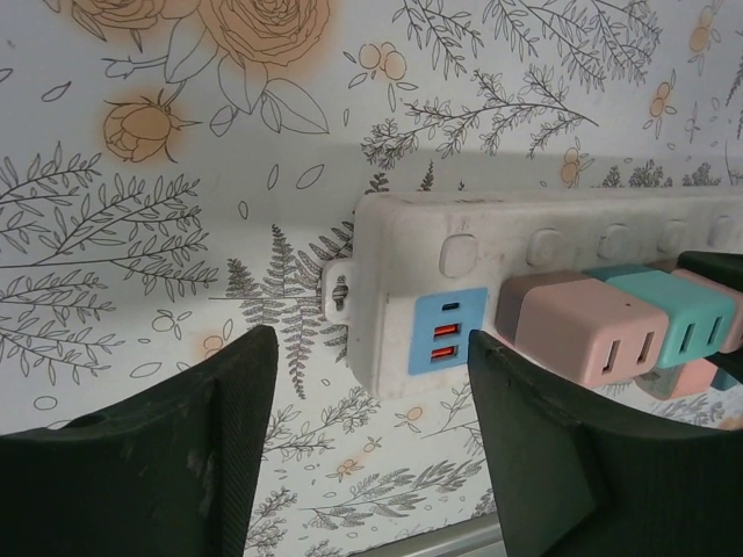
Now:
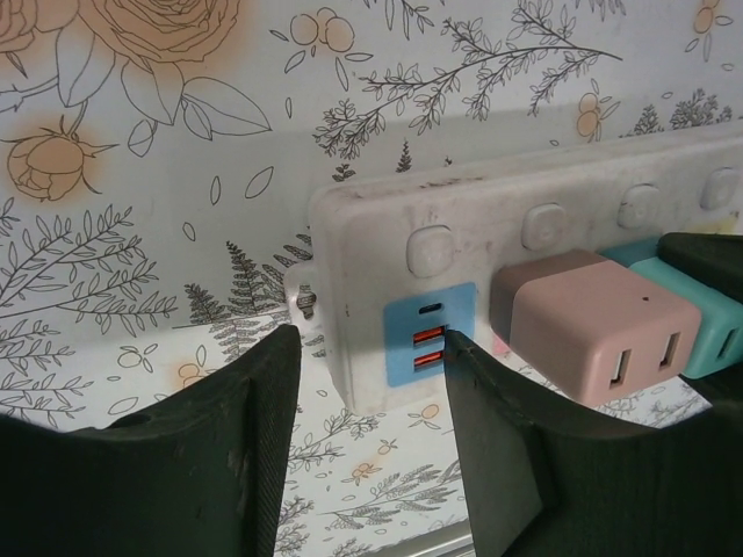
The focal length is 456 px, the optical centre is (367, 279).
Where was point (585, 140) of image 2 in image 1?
[566, 186]
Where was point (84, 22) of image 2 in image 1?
[200, 17]
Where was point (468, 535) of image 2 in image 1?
[428, 549]
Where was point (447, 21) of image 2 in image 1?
[476, 71]
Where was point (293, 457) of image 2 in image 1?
[287, 445]
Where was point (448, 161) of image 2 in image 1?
[462, 185]
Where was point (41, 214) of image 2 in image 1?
[120, 172]
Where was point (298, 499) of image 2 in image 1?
[284, 490]
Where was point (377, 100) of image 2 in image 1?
[415, 124]
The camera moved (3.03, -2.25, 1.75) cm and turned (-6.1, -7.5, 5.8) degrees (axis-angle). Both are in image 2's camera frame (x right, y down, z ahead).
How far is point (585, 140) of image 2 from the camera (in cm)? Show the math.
Same point in image 1: (566, 186)
Lens distortion: small
Without the rotation = (566, 186) rotated by (6.1, 7.5, -5.8) degrees = (635, 100)
Parallax in x = 635 - 585 = 50 px
Pixels from centre = 635 - 367 = 268 px
Depth = (focal length * move right - pixels from centre * move ahead) / parallax = (456 * 3.03 - 268 * 1.75) / 50 = (1381.68 - 469) / 50 = 912.68 / 50 = 18.3 cm
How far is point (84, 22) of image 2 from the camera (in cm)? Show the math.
Same point in image 1: (200, 17)
Lens distortion: small
Without the rotation = (200, 17) rotated by (6.1, 7.5, -5.8) degrees = (228, -22)
Parallax in x = 228 - 84 = 144 px
Pixels from centre = 228 - 367 = -139 px
Depth = (focal length * move right - pixels from centre * move ahead) / parallax = (456 * 3.03 - (-139) * 1.75) / 144 = (1381.68 - (-243.25)) / 144 = 1624.93 / 144 = 11.3 cm
